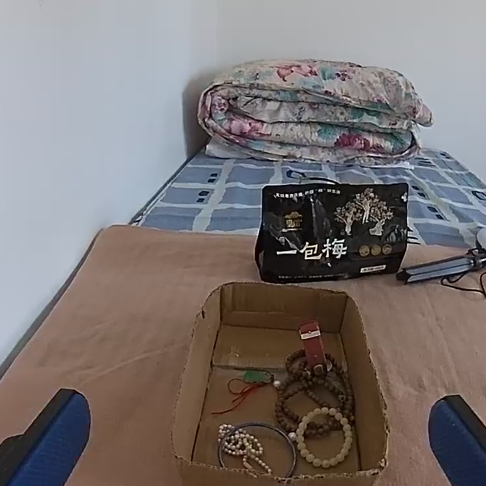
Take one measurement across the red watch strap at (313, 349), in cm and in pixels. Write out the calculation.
Actual size ~ 4.6 cm
Endpoints: (308, 322), (317, 365)
Size in the image = sqrt((317 - 308)**2 + (365 - 322)**2) = 44 px
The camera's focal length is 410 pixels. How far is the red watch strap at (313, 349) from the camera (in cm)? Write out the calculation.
Depth = focal length * actual size / size in the image = 410 * 4.6 / 44 = 42.9 cm
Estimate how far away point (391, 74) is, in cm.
114.3
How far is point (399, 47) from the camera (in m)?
1.46
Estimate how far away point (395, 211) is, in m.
0.62
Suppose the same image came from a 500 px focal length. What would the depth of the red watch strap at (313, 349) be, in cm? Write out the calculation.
Depth = focal length * actual size / size in the image = 500 * 4.6 / 44 = 52.3 cm
